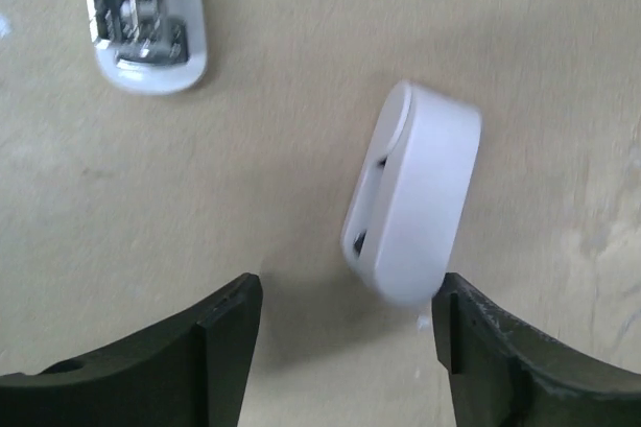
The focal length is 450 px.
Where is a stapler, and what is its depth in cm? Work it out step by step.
Position in the image: (141, 16)
Edge pixels: (90, 27), (204, 15)
Apparent span = √((204 - 90)² + (27 - 15)²) = 115 px
True span ≈ 3.1 cm
Distance = focal length · true span / apparent span = 450 · 3.1 / 115 = 12.1 cm
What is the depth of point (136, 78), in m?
0.128
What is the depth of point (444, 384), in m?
0.182
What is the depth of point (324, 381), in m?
0.169
